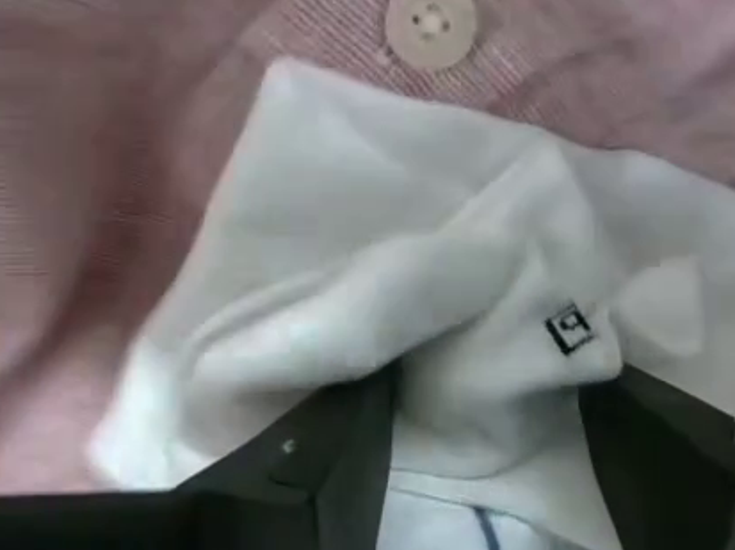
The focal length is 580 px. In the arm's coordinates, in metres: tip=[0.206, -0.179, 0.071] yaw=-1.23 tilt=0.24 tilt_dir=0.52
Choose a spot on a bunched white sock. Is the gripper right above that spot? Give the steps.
Bunched white sock: pixel (468, 292)
Where the gripper would land: (500, 373)
Gap right in the image ≈ -0.007 m
Gap up in the image ≈ 0.017 m
Image right, in the arm's axes = (cos(yaw), sin(yaw)) = (cos(-1.23), sin(-1.23)) = (0.334, -0.942)
Image up, in the arm's axes = (-sin(yaw), cos(yaw)) = (0.942, 0.334)
Move = gap right × image right + gap up × image up = -0.007 × (0.334, -0.942) + 0.017 × (0.942, 0.334) = (0.014, 0.012) m
Target = tip + move = (0.206, -0.179) + (0.014, 0.012) = (0.220, -0.167) m
Length of the move = √(0.014² + 0.012²) = 0.018 m
Lined up (within 0.02 m)? 0.018 < 0.02, so yes
